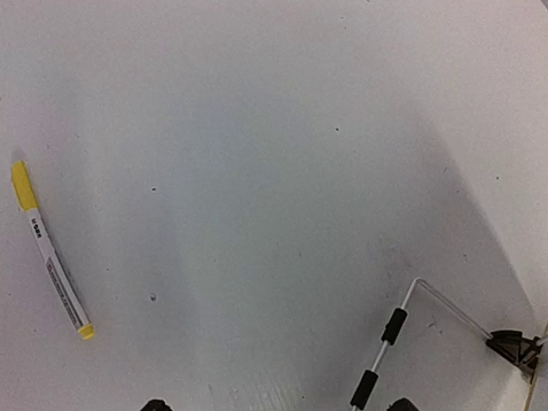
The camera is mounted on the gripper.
Tell me the distance from the viewpoint to the spot at pixel (x=360, y=29). -> Approx. 394 millimeters
Need to know the nearer one: the spot at pixel (x=148, y=392) or the spot at pixel (x=488, y=178). -> The spot at pixel (x=148, y=392)
Give me the depth of the spot at pixel (x=291, y=82). -> Approx. 344 millimeters
From the camera's viewpoint, is the spot at pixel (x=510, y=193) closer in than the spot at pixel (x=25, y=88)? -> No
So how far away from us is the spot at pixel (x=326, y=33) in this picture? -> Approx. 378 millimeters
So how far is the spot at pixel (x=488, y=178) from the spot at pixel (x=25, y=88)? -> Approx. 451 millimeters
